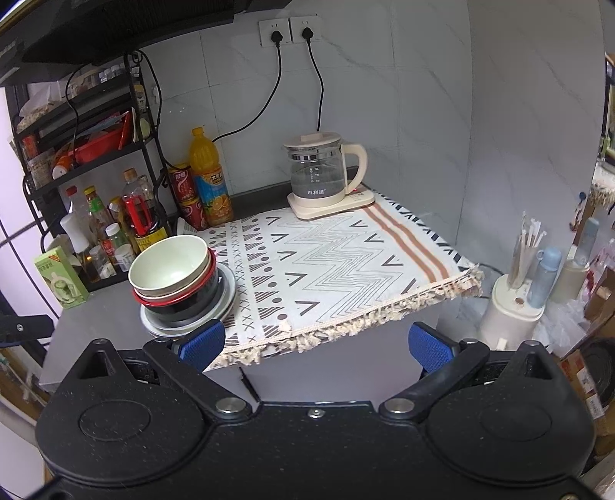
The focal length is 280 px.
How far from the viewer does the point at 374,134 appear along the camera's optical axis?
2.842 feet

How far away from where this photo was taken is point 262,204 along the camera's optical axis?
2.723ft

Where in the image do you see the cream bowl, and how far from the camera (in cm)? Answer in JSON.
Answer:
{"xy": [169, 265], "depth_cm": 49.3}

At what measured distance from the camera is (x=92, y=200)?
21.75 inches

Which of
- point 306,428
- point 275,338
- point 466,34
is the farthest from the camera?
point 466,34

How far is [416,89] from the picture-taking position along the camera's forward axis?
82.0cm

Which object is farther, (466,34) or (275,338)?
(466,34)

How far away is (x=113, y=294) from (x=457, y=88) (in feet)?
4.260

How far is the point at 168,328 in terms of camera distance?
420mm

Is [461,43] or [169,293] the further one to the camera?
[461,43]

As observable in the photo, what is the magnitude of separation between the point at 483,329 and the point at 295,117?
2.949 feet

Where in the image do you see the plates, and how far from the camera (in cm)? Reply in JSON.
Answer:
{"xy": [227, 292], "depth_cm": 48.1}

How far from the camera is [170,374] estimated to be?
66mm

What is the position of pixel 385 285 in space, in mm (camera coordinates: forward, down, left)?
(512, 58, -130)

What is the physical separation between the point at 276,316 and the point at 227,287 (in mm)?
101

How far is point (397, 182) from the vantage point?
0.997 metres

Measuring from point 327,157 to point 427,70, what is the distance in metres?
0.551

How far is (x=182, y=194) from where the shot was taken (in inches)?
27.99

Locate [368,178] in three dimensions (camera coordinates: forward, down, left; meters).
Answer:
(0.949, -0.257, -0.183)
